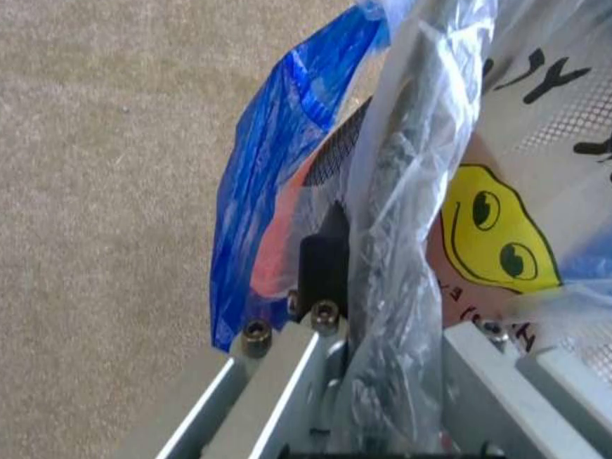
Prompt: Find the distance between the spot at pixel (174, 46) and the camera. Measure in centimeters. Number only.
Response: 46.2

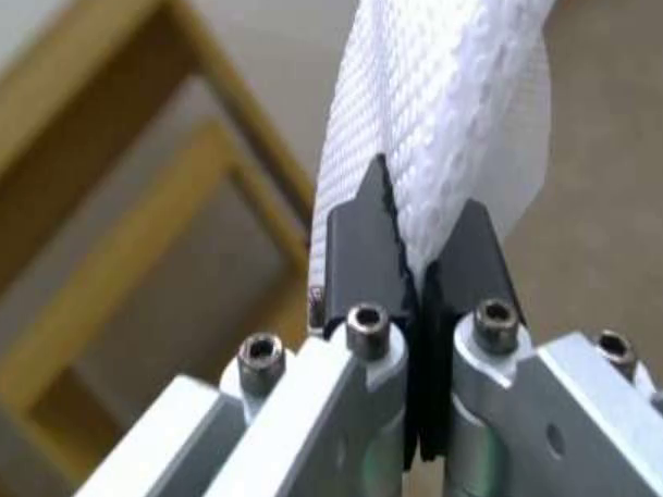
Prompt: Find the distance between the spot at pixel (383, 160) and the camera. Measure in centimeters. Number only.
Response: 13.5

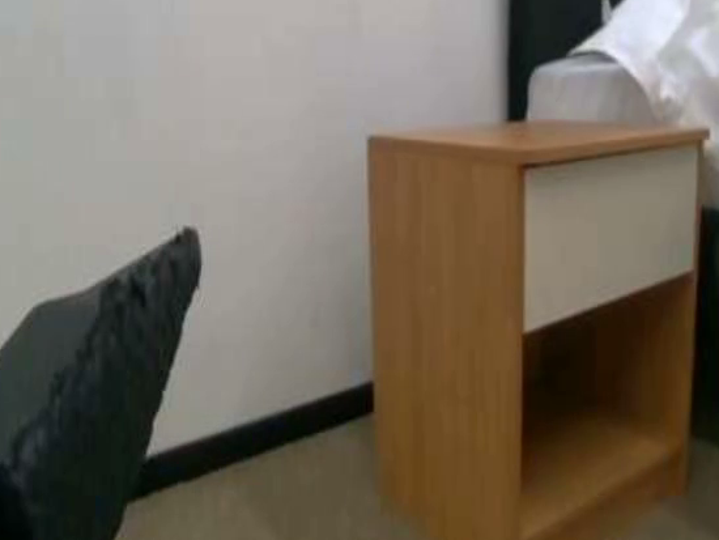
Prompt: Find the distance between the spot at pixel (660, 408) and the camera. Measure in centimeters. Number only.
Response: 96.9

